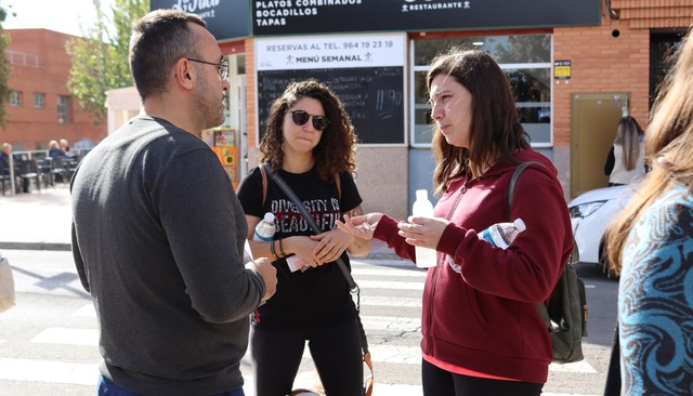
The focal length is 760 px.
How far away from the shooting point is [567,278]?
2.86 metres

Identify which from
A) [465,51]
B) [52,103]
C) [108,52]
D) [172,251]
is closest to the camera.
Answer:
[172,251]

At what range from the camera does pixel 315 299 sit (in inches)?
139

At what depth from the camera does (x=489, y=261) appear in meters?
2.50

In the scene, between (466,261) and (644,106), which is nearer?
(466,261)

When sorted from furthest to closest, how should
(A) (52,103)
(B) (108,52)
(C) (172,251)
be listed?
(A) (52,103) → (B) (108,52) → (C) (172,251)

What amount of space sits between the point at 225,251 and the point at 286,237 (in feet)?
4.85

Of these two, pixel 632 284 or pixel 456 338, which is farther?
pixel 456 338

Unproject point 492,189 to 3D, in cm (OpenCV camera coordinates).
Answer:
(52, -3, 271)

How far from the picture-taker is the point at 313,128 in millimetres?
3779

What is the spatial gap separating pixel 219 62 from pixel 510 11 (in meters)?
11.7

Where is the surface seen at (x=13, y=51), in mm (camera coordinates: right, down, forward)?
(-22976, -10125, 52625)

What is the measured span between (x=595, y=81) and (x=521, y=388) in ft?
38.3

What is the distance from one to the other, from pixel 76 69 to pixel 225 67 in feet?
154

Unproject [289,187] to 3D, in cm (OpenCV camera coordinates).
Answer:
(-27, -5, 368)

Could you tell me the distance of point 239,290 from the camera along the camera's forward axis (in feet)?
7.13

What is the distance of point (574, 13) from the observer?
13219 millimetres

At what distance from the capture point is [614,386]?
1.61m

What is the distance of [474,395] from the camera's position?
2.64 metres

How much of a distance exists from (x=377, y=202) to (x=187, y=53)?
12.1 meters

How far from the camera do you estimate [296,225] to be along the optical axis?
143 inches

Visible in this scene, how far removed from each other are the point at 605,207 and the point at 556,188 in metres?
7.12
